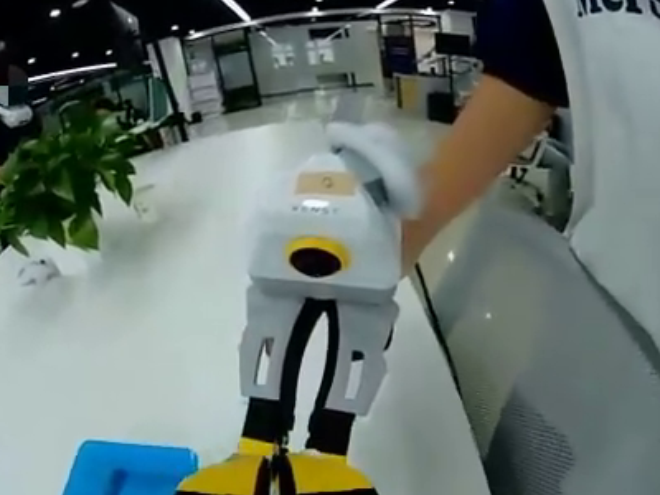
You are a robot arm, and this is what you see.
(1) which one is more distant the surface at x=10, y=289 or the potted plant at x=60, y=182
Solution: The surface at x=10, y=289 is farther.
